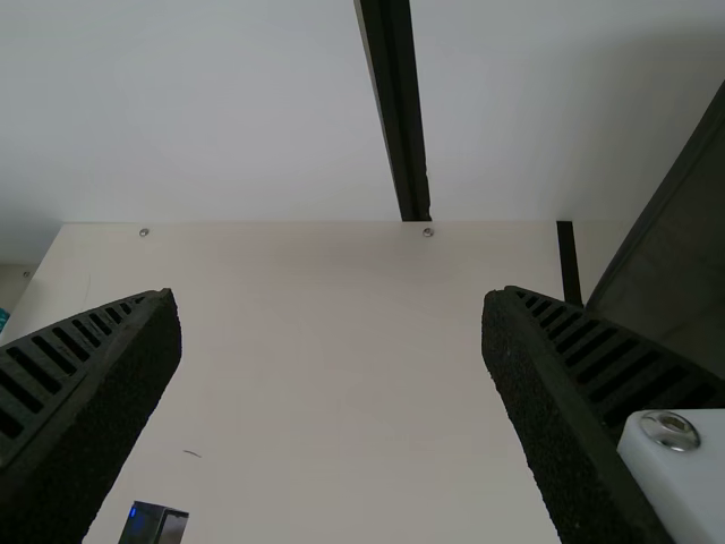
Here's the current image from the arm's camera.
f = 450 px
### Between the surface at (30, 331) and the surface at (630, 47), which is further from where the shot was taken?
The surface at (30, 331)

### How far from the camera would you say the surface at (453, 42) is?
About 375 millimetres

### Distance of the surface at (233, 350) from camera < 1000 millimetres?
Yes

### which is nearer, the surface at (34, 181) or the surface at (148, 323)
The surface at (148, 323)

